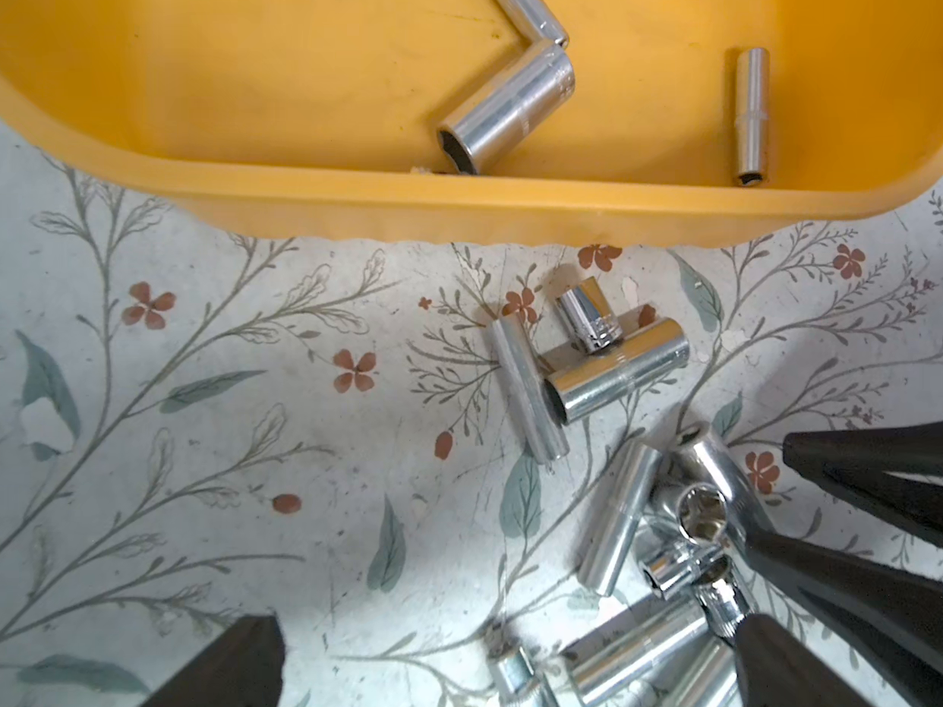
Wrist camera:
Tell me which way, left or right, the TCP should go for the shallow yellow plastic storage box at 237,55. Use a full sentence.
The side of the gripper that the shallow yellow plastic storage box at 237,55 is on is the left.
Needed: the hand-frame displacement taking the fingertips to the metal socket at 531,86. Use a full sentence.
The move that takes the tool tip to the metal socket at 531,86, in its own frame, is 0.1 inches right, 3.4 inches up and 4.9 inches forward.
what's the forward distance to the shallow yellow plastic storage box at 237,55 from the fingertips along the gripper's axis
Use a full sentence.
Along where the gripper points, the separation between its tips and the shallow yellow plastic storage box at 237,55 is 4.8 inches.
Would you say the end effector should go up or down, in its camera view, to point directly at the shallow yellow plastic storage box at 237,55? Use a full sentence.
Judging by the wrist camera, the tool tip reaches alignment with the shallow yellow plastic storage box at 237,55 by moving up.
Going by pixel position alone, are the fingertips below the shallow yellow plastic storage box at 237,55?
Yes.
